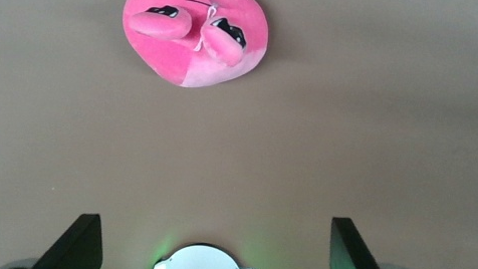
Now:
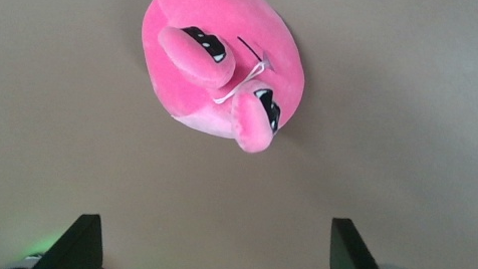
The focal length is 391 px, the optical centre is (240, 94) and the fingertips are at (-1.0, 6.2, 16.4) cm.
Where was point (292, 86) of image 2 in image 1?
[249, 13]
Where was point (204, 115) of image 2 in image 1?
[195, 66]
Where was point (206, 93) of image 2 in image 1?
[185, 48]
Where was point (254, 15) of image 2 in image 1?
out of view
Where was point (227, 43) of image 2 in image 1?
[179, 6]
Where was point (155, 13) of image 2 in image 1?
[127, 19]
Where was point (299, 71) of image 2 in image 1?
[250, 1]
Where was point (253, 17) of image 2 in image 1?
out of view
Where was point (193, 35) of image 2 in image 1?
[150, 11]
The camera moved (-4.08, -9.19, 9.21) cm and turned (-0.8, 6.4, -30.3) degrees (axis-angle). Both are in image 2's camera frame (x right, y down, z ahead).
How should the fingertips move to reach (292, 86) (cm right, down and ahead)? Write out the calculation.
Same point in image 1: (249, 13)
Lens distortion: small
With the camera's turn undone = (249, 13) rotated by (0.8, -6.4, 30.3) degrees = (248, 12)
Shift in y = 12 - 86 = -74 px
Pixels from centre = 12 - 94 = -82 px
Depth = (focal length × move down - pixels from centre × move ahead) / shift = (391 × (-9.19) - (-82) × 9.21) / (-74) = (-3593.29 - (-755.22)) / (-74) = -2838.07 / (-74) = 38.4 cm
Right of the camera = (x - centre x) × depth / focal length = (292 - 240) × 38.4 / 391 = 5.1 cm
Down from the camera = (y - centre y) × depth / focal length = (86 - 94) × 38.4 / 391 = -0.8 cm
From the fingertips = (right, down, depth) - fingertips = (5.1, -0.8, 38.4) - (-1.0, 6.2, 16.4) = (6.1, -7.0, 22.0) cm
Is that point where the fingertips would close? no
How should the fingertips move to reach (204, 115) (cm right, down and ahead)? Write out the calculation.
Same point in image 1: (195, 66)
Lens distortion: small
With the camera's turn undone = (195, 66) rotated by (0.8, -6.4, 30.3) degrees = (174, 30)
Shift in y = 30 - 115 = -85 px
Pixels from centre = 30 - 94 = -64 px
Depth = (focal length × move down - pixels from centre × move ahead) / shift = (391 × (-9.19) - (-64) × 9.21) / (-85) = (-3593.29 - (-589.44)) / (-85) = -3003.85 / (-85) = 35.3 cm
Right of the camera = (x - centre x) × depth / focal length = (204 - 240) × 35.3 / 391 = -3.3 cm
Down from the camera = (y - centre y) × depth / focal length = (115 - 94) × 35.3 / 391 = 1.9 cm
From the fingertips = (right, down, depth) - fingertips = (-3.3, 1.9, 35.3) - (-1.0, 6.2, 16.4) = (-2.3, -4.3, 18.9) cm
Is that point where the fingertips would close? no
